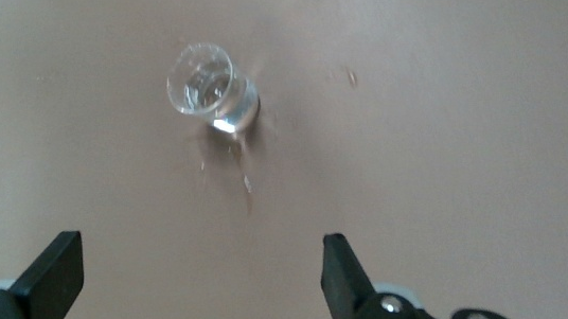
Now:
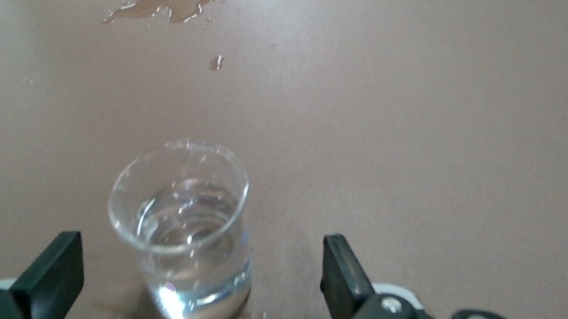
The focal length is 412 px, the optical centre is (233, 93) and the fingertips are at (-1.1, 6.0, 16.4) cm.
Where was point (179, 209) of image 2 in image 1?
[203, 81]
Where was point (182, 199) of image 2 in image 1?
[202, 77]
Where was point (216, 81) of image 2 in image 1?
out of view
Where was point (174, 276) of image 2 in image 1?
[219, 114]
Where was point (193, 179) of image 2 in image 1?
[201, 63]
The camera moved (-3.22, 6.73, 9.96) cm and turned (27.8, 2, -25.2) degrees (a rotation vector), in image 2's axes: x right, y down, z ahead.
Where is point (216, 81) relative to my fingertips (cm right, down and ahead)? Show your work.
Same point in image 1: out of view, so can't triangulate
Depth ≈ 28.9 cm
Right of the camera = (x - centre x) * depth / focal length = (216 - 233) * 28.9 / 412 = -1.2 cm
Down from the camera = (y - centre y) * depth / focal length = (81 - 93) * 28.9 / 412 = -0.8 cm
From the fingertips = (right, down, depth) - fingertips = (-1.2, -0.8, 28.9) - (-1.1, 6.0, 16.4) = (-0.1, -6.8, 12.5) cm
Between the fingers? no
